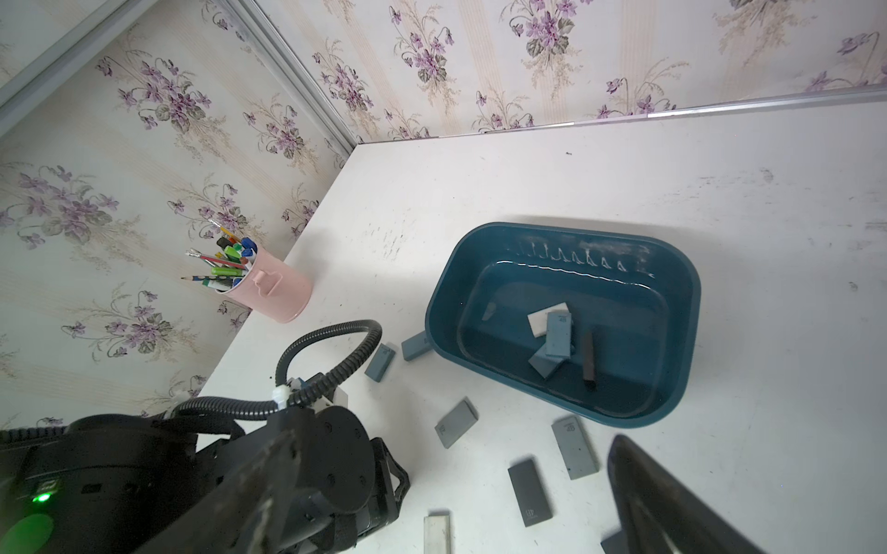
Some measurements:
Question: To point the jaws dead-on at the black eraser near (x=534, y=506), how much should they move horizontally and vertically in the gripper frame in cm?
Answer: right 7.7, down 21.0

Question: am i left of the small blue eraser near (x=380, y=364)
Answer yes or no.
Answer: No.

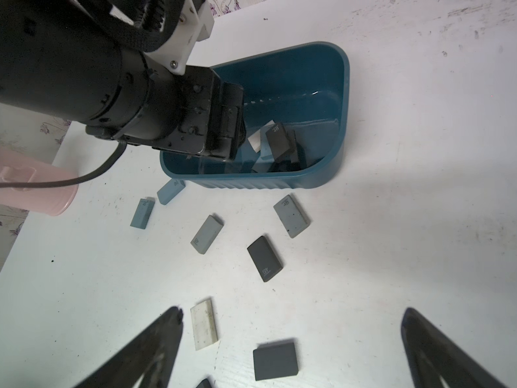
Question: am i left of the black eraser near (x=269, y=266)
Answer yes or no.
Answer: No.

